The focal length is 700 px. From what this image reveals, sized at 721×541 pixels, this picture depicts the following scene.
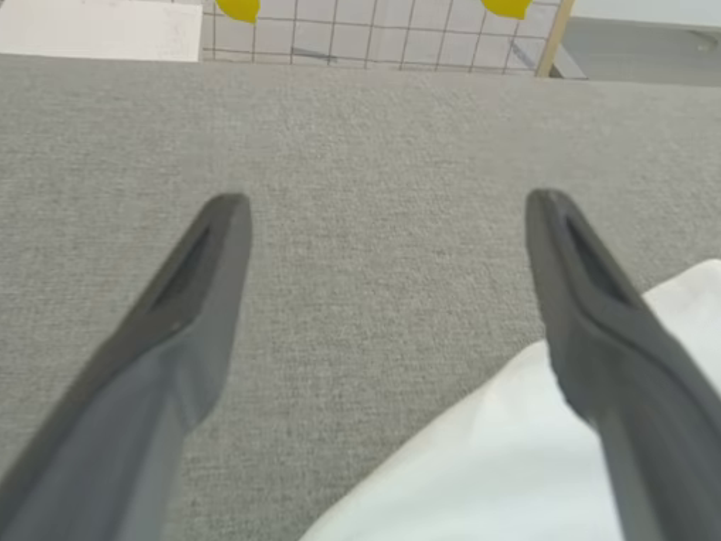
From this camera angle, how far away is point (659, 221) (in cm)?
29.0

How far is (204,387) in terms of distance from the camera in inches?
3.45

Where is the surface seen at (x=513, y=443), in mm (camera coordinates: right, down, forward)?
(41, 45, 193)

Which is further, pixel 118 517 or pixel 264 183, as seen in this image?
pixel 264 183

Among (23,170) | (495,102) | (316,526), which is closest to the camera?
(316,526)

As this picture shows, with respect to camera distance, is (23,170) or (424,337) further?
(23,170)

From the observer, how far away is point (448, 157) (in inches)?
11.95

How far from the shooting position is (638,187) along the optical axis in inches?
12.02

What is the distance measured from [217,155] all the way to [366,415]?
13.2cm

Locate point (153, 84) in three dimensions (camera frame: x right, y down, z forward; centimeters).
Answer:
(-10.0, -9.0, 32.1)

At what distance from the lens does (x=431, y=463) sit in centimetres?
18.8

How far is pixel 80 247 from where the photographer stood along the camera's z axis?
0.776 feet

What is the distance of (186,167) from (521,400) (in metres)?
0.157

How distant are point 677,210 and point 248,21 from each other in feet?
2.138

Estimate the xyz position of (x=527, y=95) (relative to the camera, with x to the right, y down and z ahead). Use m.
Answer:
(0.090, -0.095, 0.362)

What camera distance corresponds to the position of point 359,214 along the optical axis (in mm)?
267

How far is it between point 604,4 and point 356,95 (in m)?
0.897

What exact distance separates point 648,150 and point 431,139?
0.109 metres

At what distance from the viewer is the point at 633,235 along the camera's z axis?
0.921 ft

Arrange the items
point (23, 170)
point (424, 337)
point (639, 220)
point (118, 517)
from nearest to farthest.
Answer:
point (118, 517)
point (424, 337)
point (23, 170)
point (639, 220)

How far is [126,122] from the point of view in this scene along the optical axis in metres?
0.293

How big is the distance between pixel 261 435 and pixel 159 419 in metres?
0.126

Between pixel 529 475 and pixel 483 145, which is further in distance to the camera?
pixel 483 145
